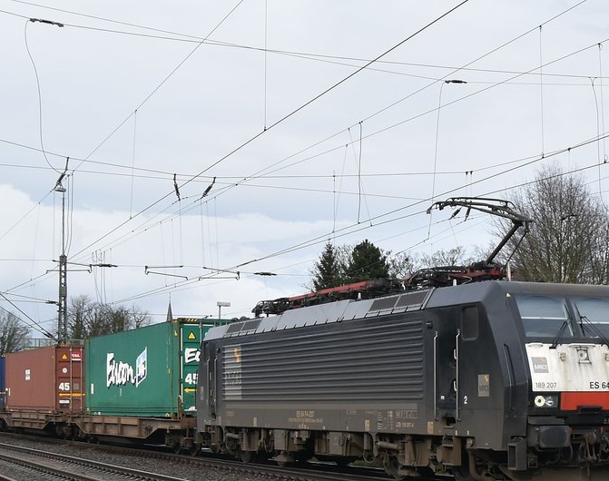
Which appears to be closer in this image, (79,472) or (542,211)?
(79,472)

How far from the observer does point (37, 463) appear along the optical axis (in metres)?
22.2

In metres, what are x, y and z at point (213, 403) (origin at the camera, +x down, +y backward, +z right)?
(3.92, -22.95, -2.18)

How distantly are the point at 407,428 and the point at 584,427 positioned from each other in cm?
291

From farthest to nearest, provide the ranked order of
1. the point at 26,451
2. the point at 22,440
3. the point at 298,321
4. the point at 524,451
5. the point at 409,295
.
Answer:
the point at 22,440, the point at 26,451, the point at 298,321, the point at 409,295, the point at 524,451

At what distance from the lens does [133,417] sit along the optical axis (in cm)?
2765

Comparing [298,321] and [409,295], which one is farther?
[298,321]

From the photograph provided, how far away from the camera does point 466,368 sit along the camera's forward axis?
566 inches

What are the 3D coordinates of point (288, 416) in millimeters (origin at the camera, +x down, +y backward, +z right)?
(3566, -19463, -330)

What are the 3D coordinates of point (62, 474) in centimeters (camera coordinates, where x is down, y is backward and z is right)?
(477, -1923, -494)

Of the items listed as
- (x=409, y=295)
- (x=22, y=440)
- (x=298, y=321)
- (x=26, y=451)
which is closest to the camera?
(x=409, y=295)

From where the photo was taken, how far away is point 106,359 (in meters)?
30.1

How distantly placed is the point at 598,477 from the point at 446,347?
9.37 ft

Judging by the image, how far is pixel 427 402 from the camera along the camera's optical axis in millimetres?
15088

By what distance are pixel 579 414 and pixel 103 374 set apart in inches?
773

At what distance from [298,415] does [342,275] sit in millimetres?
40467

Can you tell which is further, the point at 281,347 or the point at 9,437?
the point at 9,437

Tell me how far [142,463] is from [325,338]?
23.7ft

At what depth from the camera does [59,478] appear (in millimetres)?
18781

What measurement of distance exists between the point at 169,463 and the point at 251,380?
3.48 metres

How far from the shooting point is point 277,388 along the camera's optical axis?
19.9 m

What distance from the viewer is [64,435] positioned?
35664 mm

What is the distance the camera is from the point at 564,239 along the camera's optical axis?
38379mm
